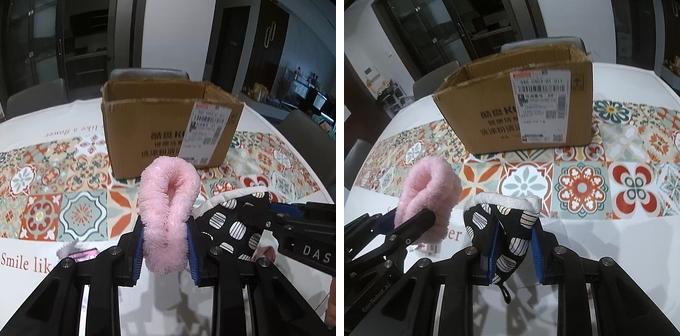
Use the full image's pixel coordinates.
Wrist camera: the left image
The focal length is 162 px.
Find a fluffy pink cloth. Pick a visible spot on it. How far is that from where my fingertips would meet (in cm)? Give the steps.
Where the fingertips would meet: pixel (165, 221), depth ≈ 13.1 cm
Fluffy pink cloth: pixel (167, 211), depth ≈ 10.9 cm
Forward = object depth - fingertip depth = 10.9 - 13.1 = -2.2 cm
Right of the fingertips ≈ 0.2 cm
Down from the fingertips ≈ -1.3 cm
Distance = √(forward² + right² + down²) = √((-2.2)² + 0.2² + (-1.3)²) = 2.6 cm
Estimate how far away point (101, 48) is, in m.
2.238
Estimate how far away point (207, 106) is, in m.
0.221
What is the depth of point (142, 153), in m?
0.258
